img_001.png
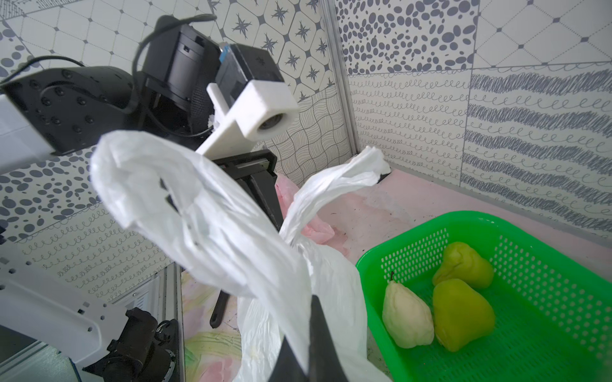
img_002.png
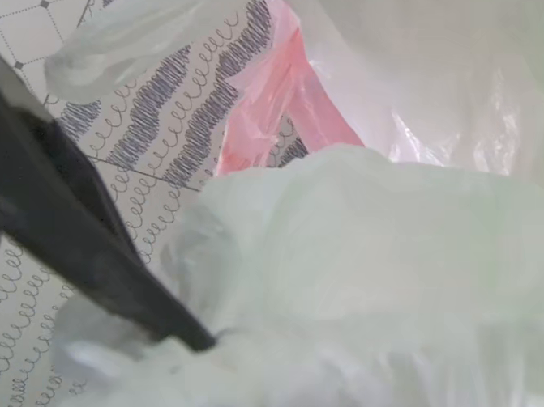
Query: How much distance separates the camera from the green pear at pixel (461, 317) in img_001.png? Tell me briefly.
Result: It's 11.5 inches away.
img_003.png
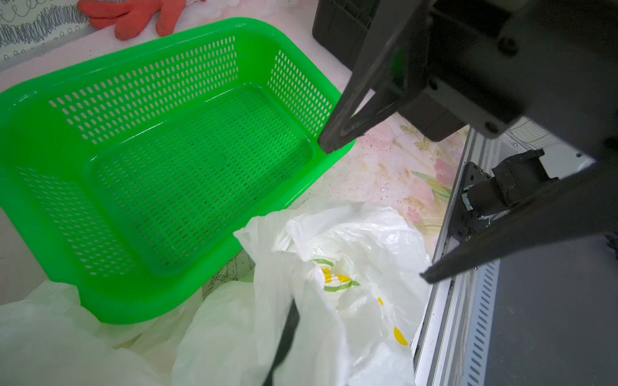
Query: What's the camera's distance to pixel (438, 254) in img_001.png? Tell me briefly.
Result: That's 15.5 inches.
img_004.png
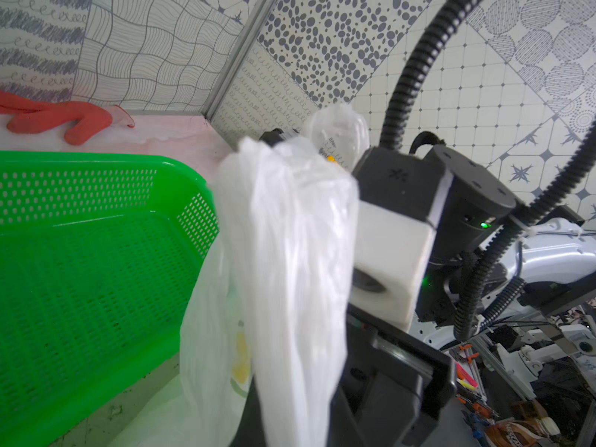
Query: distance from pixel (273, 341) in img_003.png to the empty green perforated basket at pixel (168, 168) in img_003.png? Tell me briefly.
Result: They're about 12.1 inches apart.
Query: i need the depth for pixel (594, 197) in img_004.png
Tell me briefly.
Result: It's about 21.9 inches away.
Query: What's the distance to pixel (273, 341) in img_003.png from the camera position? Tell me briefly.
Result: It's 3.7 inches away.
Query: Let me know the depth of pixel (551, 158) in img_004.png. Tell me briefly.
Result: The depth is 21.9 inches.
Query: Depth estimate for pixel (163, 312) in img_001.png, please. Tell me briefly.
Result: 21.0 inches, roughly.
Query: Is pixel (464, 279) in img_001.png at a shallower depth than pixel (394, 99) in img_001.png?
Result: yes
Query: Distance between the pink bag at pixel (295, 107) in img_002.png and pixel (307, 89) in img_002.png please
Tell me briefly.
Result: Best guess: 0.6 inches.
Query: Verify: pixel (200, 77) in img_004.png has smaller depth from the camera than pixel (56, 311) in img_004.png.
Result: no
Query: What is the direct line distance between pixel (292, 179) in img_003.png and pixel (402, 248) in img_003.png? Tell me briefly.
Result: roughly 9.1 inches
